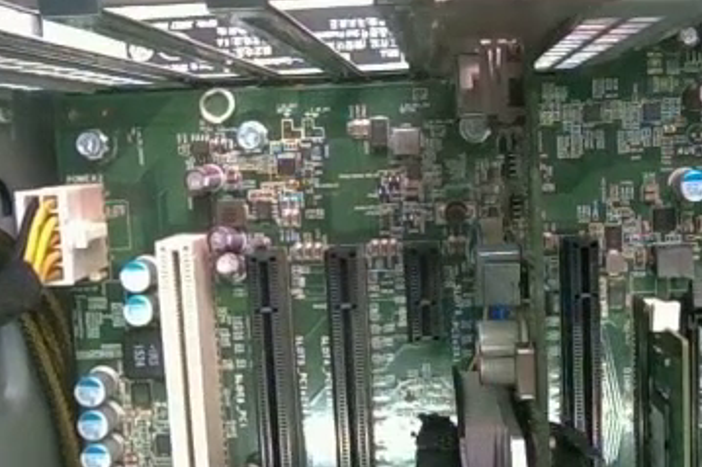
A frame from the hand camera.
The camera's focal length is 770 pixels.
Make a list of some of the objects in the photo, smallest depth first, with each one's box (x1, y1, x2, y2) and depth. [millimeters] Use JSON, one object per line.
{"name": "cylindrical capacitor", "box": [119, 254, 156, 293], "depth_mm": 197}
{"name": "cylindrical capacitor", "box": [123, 293, 156, 328], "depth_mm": 198}
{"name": "cylindrical capacitor", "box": [76, 403, 123, 442], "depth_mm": 200}
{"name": "cylindrical capacitor", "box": [72, 365, 119, 408], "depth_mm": 200}
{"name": "black expansion slot", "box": [559, 236, 602, 449], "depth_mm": 201}
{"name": "cylindrical capacitor", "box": [184, 164, 227, 195], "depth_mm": 201}

